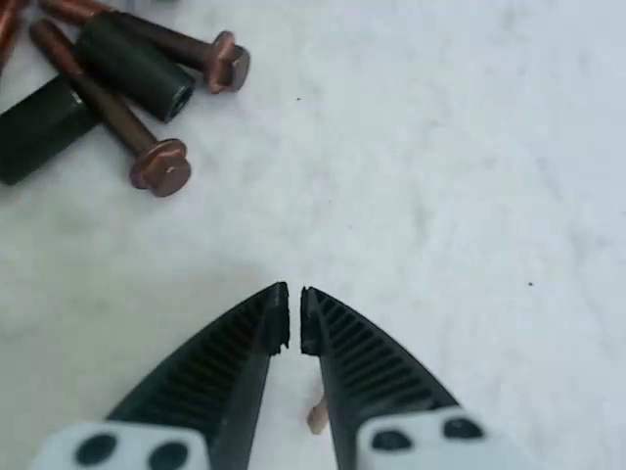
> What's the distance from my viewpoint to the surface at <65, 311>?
about 14.1 centimeters
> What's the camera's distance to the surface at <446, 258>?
about 15.6 centimeters
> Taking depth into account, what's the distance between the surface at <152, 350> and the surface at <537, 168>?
about 15.0 centimeters
